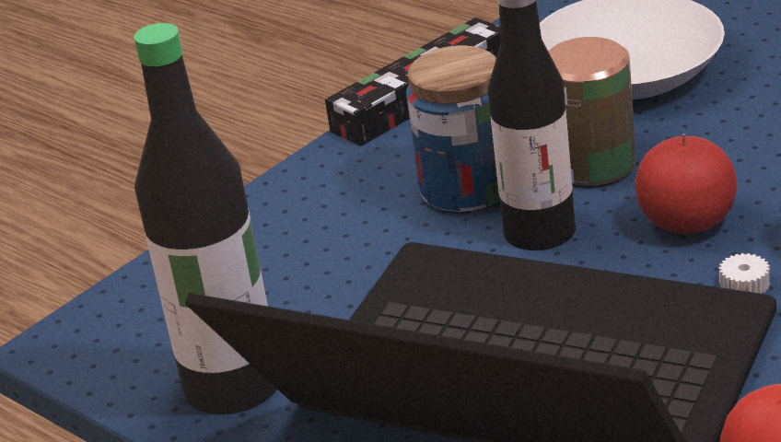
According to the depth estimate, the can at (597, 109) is 1.52 metres from the camera.
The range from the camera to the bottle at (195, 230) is 1.28 metres.
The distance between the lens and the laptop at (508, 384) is 1.15 metres.
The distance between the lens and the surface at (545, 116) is 1.43 metres.
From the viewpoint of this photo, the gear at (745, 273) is 1.41 metres away.
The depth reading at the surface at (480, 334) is 1.39 metres.
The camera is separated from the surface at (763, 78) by 1.68 metres.
